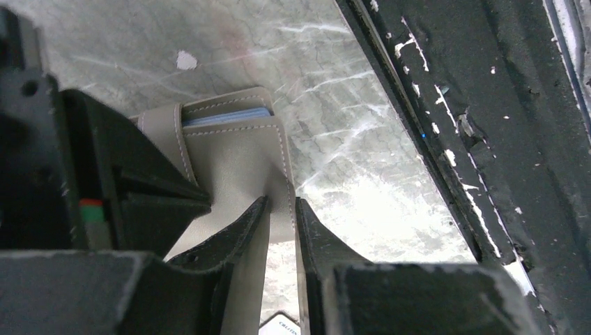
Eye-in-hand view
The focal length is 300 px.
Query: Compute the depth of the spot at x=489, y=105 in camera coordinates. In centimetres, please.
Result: 14cm
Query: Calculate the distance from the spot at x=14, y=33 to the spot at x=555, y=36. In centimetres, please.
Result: 19cm
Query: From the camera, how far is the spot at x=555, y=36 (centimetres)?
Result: 13cm
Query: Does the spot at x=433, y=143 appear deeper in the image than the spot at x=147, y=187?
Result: Yes
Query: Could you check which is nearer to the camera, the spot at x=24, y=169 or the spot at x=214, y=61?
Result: The spot at x=24, y=169
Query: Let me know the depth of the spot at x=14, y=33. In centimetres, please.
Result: 7cm
